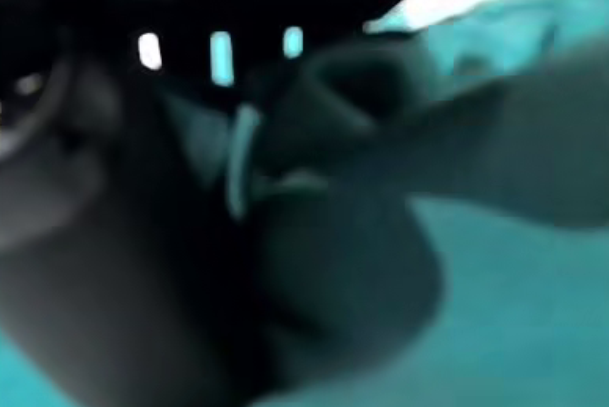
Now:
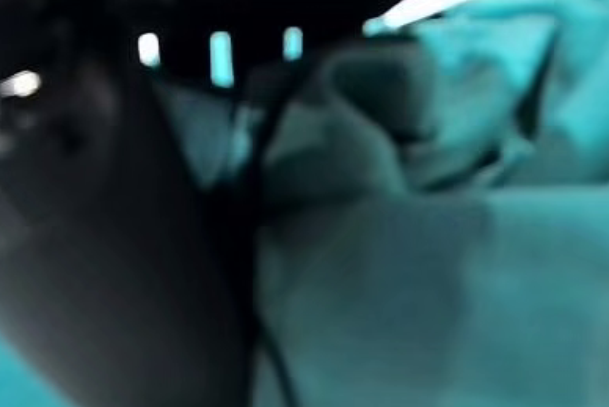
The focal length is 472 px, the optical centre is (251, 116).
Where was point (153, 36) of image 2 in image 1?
moved
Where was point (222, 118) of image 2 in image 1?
moved
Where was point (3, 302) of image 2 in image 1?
on the gripper
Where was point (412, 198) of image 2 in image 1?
moved
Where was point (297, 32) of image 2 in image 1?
moved
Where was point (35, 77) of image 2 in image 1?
moved
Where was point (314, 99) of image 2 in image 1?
moved
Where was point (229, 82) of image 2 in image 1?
moved
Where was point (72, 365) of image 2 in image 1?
on the gripper
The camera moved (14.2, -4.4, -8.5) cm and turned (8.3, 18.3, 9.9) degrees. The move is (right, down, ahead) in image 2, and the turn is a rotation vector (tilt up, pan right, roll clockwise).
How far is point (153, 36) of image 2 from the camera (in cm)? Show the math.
Same point in image 1: it moved, so can't triangulate
Depth by eye ≈ 7.6 cm
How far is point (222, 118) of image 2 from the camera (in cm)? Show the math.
Same point in image 1: it moved, so can't triangulate
Depth by eye ≈ 7.8 cm
